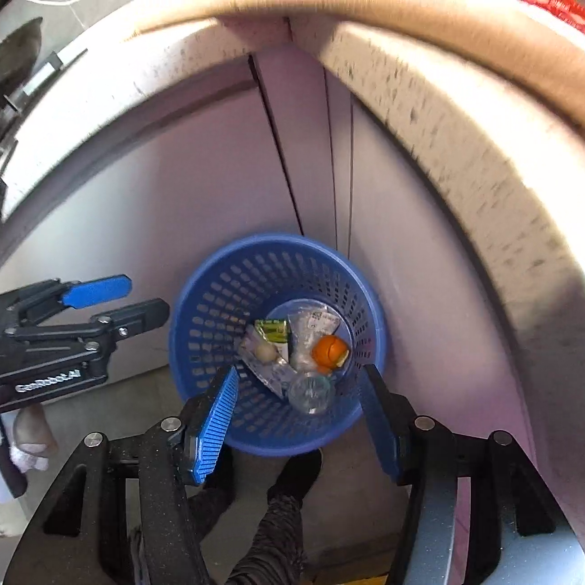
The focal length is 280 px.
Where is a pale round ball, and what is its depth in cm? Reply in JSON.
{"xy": [265, 353], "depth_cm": 45.6}
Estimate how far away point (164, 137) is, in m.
0.157
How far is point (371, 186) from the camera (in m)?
0.194
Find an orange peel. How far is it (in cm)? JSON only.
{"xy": [329, 351], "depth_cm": 46.2}
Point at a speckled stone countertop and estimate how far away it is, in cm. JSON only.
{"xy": [528, 203], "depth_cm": 4.3}
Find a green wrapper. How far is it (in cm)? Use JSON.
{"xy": [274, 331], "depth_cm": 47.0}
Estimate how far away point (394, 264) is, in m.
0.211
